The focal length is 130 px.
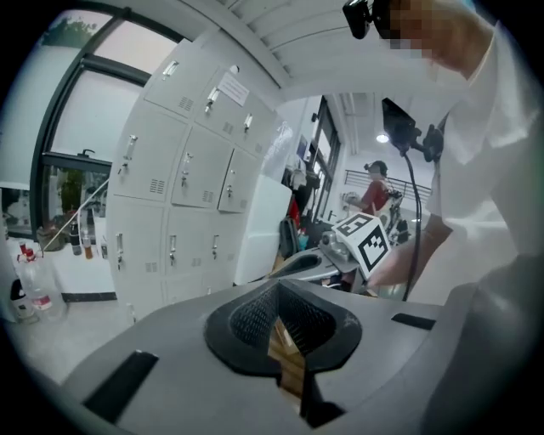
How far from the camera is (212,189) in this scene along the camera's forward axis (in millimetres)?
744

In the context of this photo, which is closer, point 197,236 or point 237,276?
point 197,236

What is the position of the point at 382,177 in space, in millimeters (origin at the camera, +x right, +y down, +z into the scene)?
(1181, -428, 1153)

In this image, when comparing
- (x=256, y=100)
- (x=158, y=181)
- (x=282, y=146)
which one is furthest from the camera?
(x=282, y=146)

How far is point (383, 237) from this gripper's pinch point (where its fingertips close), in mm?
164

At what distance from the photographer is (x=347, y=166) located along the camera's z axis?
17.823ft

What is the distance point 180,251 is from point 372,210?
5.365 ft

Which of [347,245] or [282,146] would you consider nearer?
[347,245]

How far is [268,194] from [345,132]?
5595 millimetres

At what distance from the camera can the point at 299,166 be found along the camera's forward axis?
1.74m

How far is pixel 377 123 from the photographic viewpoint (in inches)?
132.29

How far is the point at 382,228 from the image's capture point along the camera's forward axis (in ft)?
0.52

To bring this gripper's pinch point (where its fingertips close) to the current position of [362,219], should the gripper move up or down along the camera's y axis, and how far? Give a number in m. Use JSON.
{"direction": "up", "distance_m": 0.048}

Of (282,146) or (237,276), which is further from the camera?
(282,146)

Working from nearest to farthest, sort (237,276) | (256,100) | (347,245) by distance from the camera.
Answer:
(347,245) → (256,100) → (237,276)

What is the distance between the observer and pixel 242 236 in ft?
3.47

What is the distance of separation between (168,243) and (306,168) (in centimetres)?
196.2

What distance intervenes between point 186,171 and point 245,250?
738 mm

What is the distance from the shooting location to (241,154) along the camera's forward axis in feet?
2.75

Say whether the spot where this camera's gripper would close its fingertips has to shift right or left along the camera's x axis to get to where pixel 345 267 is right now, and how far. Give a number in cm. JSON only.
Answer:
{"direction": "right", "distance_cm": 9.0}

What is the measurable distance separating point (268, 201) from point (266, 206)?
0.04 metres

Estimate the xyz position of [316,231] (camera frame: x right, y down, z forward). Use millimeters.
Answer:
(476, 172, 1436)

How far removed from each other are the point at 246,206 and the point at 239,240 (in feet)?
0.98

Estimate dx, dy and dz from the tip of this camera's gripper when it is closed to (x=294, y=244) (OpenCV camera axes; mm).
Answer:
(194, 238, 1213)

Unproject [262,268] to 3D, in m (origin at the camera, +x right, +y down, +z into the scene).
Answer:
(-0.139, 0.549, 1.308)

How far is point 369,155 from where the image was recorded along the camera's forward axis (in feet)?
15.83

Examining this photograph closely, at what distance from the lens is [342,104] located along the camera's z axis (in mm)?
3321
